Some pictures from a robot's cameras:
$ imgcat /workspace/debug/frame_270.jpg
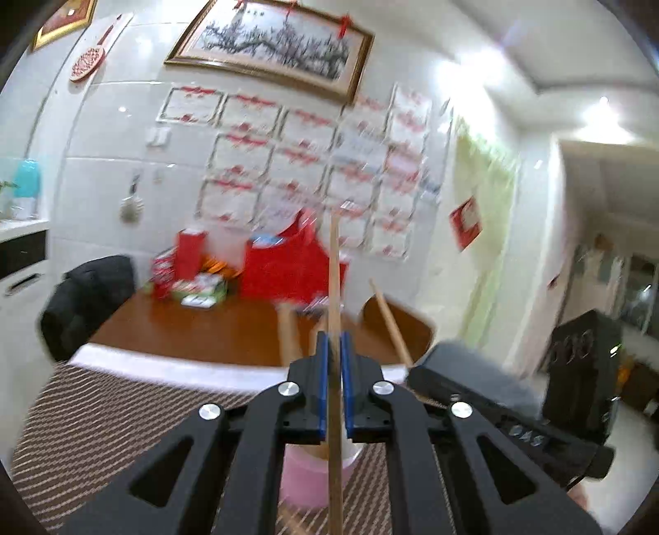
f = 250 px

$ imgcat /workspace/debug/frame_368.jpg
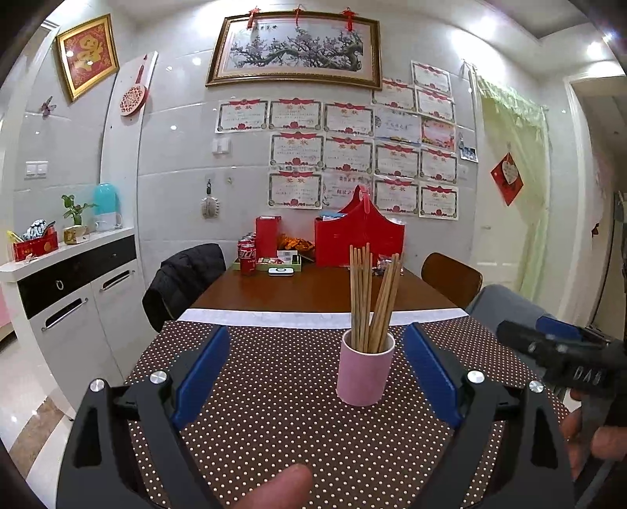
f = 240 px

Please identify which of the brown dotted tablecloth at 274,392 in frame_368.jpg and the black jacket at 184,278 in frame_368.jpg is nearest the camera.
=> The brown dotted tablecloth.
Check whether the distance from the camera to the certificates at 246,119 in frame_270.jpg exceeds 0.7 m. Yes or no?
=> Yes.
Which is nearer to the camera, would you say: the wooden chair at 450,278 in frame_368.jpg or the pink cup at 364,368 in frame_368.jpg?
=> The pink cup.
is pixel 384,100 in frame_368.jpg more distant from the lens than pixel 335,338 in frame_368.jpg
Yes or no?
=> Yes.
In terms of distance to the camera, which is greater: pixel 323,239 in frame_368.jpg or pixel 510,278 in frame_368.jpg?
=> Pixel 510,278 in frame_368.jpg.
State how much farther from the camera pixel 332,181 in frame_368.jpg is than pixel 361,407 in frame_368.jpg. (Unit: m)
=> 0.850 m.
